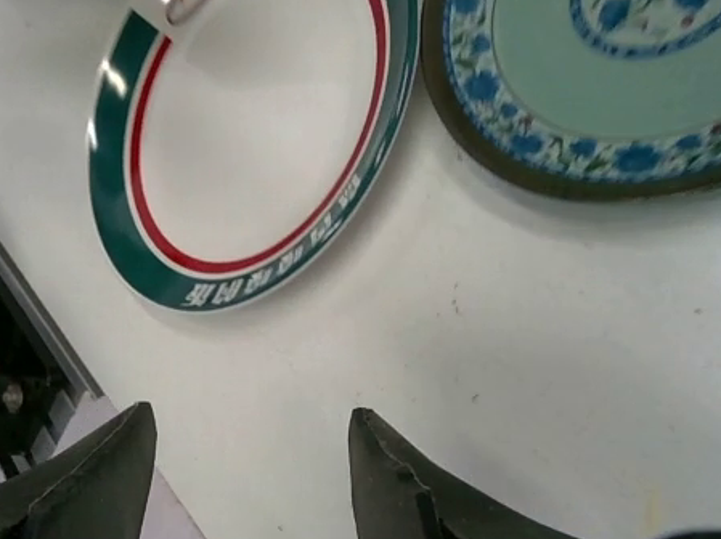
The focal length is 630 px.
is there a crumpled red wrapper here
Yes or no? no
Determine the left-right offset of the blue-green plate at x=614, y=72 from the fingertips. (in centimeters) right by 11.4
